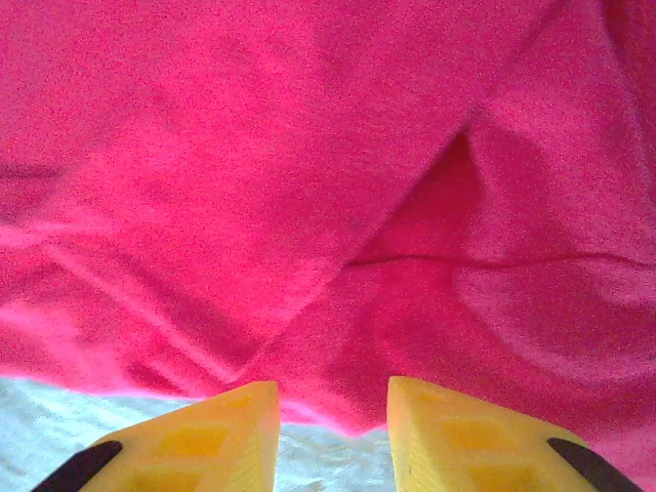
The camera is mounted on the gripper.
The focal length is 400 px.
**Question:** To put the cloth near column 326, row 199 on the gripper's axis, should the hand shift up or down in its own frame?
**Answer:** Move the gripper up.

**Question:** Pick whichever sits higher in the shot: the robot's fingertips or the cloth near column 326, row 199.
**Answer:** The cloth near column 326, row 199 is higher in the shot.

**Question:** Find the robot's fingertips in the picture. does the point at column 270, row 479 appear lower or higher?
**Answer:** In the picture, the point at column 270, row 479 appears lower than the robot's fingertips.

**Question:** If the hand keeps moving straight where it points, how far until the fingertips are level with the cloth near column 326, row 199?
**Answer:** The cloth near column 326, row 199: 5.1 centimeters.

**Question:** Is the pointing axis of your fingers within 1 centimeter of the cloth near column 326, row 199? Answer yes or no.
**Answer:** no

